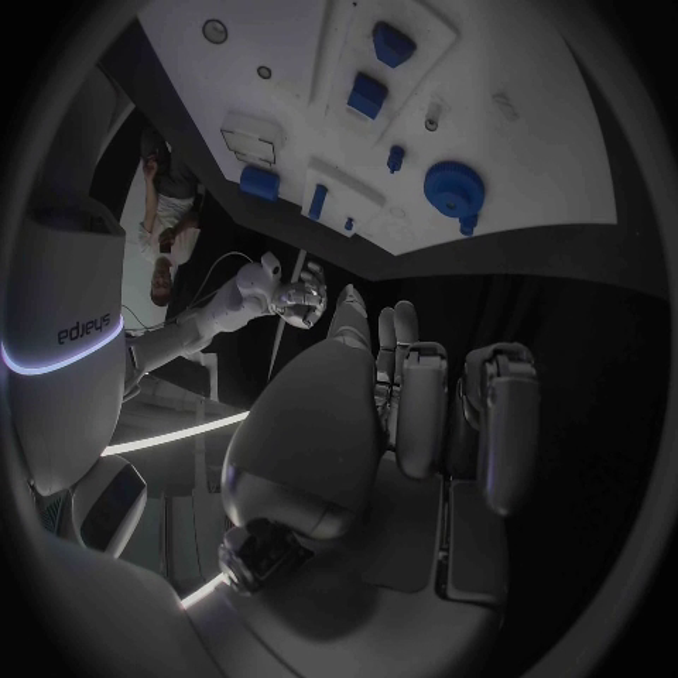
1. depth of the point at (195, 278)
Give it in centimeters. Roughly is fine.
116cm
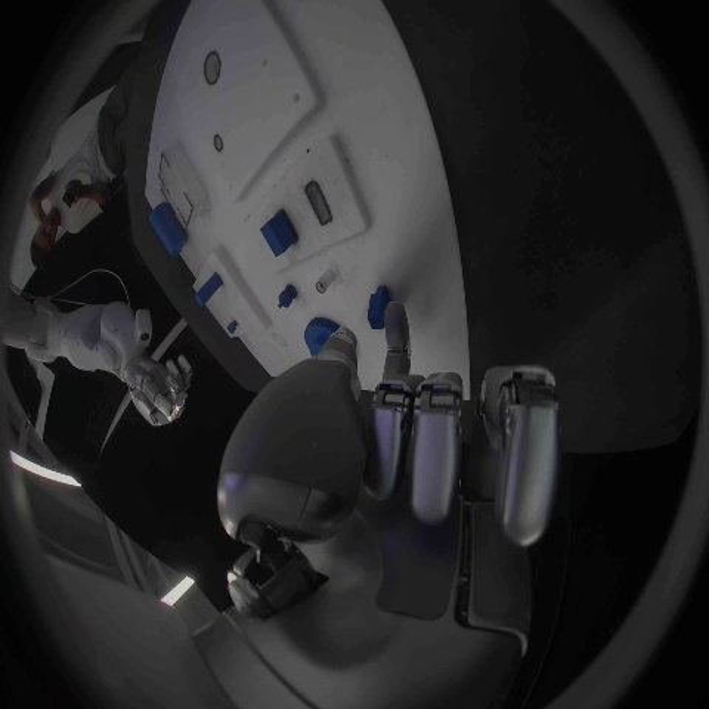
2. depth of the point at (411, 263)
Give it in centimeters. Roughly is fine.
13cm
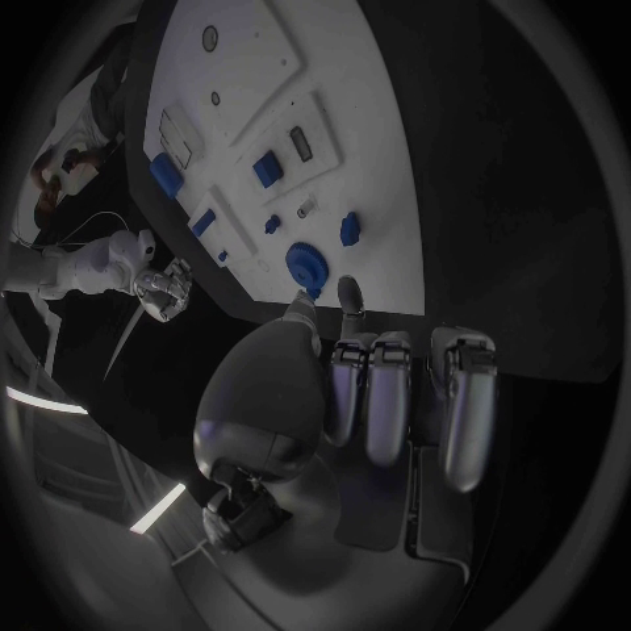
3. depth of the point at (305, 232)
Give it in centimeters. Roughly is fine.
20cm
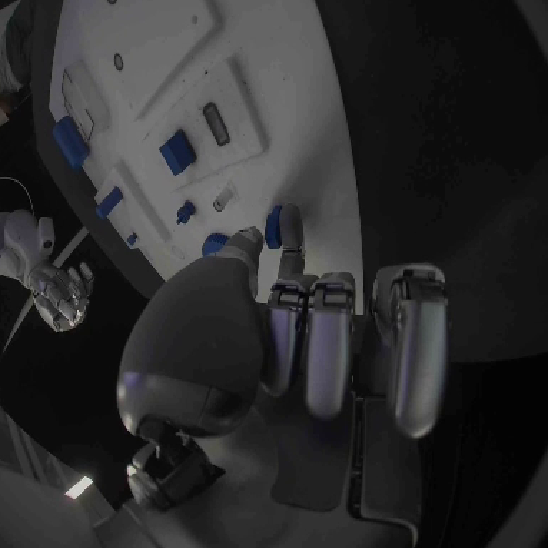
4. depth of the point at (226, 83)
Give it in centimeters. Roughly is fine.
9cm
